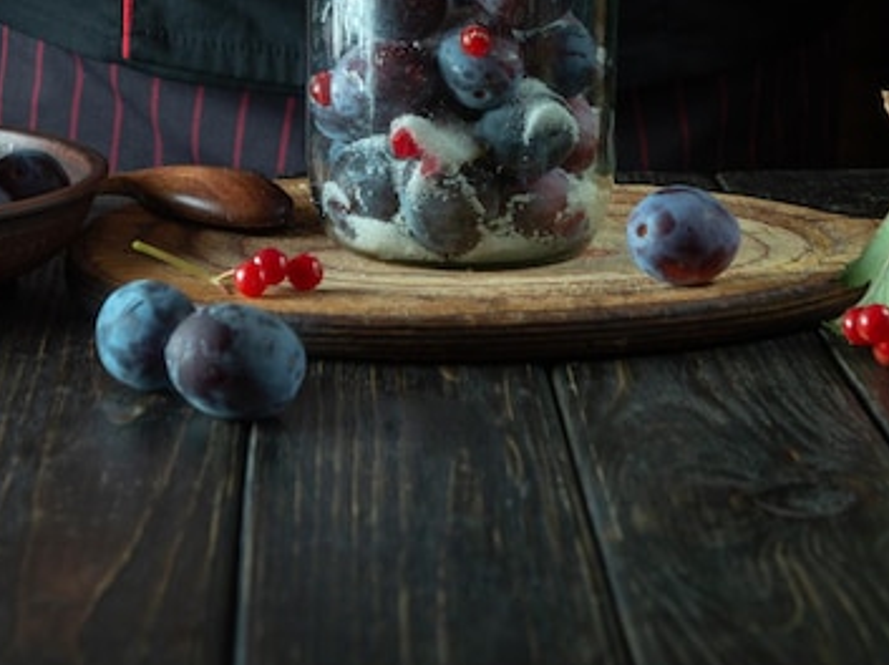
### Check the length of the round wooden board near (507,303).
roughly 24.6 centimetres

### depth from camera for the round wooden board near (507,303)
roughly 102.1 centimetres

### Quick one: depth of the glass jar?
roughly 107.8 centimetres

